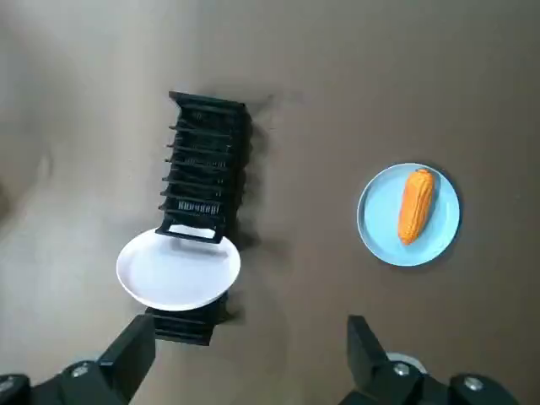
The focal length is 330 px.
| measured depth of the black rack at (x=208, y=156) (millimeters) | 554 |
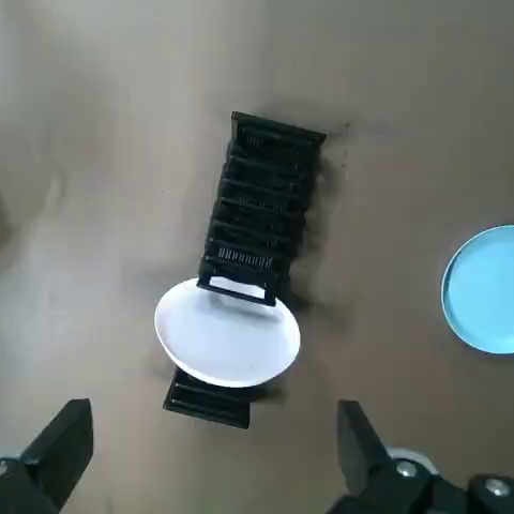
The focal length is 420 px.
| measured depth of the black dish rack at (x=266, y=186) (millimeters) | 560 |
